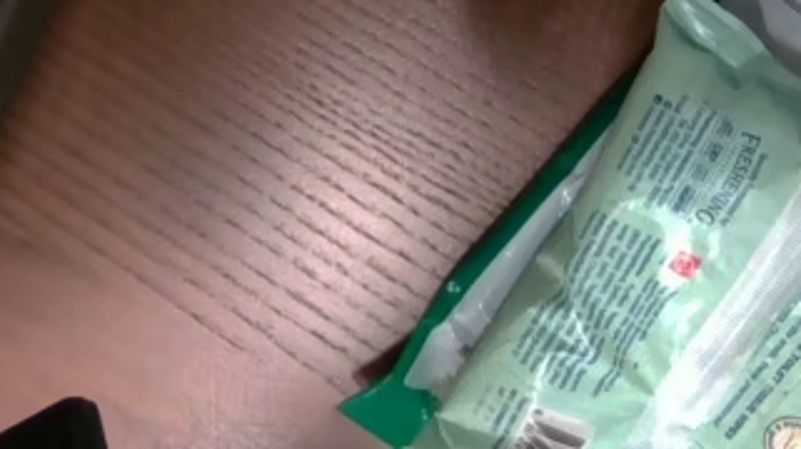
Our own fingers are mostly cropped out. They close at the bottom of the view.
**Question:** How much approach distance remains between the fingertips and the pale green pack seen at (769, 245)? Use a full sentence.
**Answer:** In the pointing direction, the distance still to close between the jaws and the pale green pack seen at (769, 245) is 65 mm.

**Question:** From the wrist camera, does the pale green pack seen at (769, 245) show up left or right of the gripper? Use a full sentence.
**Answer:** For alignment with the pale green pack seen at (769, 245), the direction of travel is right.

